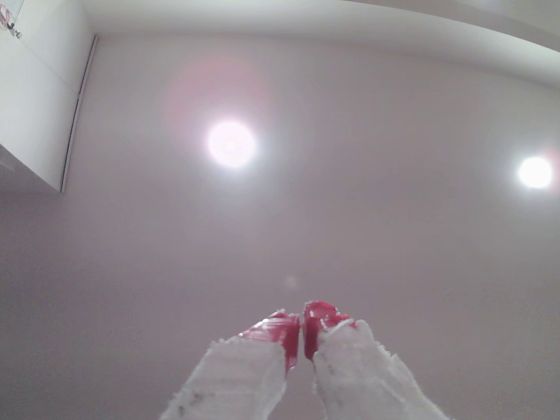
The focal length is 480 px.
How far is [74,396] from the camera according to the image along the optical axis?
723 millimetres

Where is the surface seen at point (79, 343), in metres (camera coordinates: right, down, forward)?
(-0.347, 0.233, 0.745)

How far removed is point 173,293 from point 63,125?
0.344 meters

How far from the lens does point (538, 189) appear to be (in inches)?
34.32

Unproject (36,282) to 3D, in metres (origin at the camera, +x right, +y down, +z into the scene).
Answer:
(-0.438, 0.130, 0.761)

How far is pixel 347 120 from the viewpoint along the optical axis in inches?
34.03

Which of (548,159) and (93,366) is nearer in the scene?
(93,366)

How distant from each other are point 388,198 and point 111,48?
61.4cm

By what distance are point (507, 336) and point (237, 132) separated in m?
0.646

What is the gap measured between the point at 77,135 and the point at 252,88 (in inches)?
13.42

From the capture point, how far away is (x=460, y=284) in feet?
2.676

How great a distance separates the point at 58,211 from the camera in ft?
2.598

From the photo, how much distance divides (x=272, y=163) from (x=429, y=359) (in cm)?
45.0

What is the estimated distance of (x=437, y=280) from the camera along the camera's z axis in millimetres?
813

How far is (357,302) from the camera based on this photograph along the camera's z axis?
31.33 inches

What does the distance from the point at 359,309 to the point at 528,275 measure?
1.207 ft

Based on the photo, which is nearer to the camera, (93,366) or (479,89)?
(93,366)

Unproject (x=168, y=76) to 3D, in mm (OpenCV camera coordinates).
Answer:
(-210, -256, 861)

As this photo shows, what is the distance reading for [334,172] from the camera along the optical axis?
33.13 inches

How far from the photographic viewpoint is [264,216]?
0.816 meters
